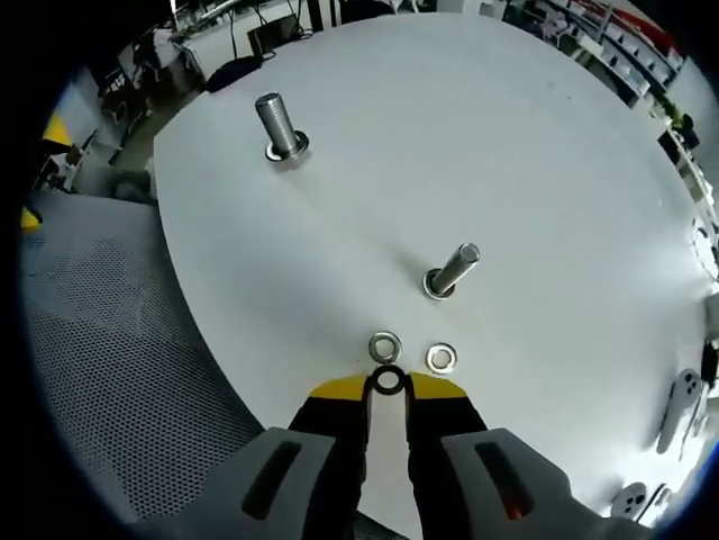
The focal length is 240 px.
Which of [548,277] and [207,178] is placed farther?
[207,178]

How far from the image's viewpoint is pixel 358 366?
133mm

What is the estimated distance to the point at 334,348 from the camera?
137mm

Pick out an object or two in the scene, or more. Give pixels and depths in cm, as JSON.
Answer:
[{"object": "bright white table", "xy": [540, 146], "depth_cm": 18.6}]

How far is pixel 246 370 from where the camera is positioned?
0.432 ft

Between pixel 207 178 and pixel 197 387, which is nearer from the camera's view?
pixel 197 387

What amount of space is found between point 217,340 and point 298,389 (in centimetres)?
7.1

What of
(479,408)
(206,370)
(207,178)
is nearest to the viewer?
(479,408)

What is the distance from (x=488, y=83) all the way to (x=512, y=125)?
9.8 cm

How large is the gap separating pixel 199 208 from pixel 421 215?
0.199 m

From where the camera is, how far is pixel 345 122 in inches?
7.54

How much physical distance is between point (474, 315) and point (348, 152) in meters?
0.157

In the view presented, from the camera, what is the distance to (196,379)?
132mm

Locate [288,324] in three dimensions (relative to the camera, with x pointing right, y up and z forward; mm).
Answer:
(-57, -35, 141)

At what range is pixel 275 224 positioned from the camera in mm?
161

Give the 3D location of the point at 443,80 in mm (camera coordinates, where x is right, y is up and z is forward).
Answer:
(80, 235, 218)

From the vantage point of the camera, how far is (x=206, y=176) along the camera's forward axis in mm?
182

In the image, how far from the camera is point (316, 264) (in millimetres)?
152
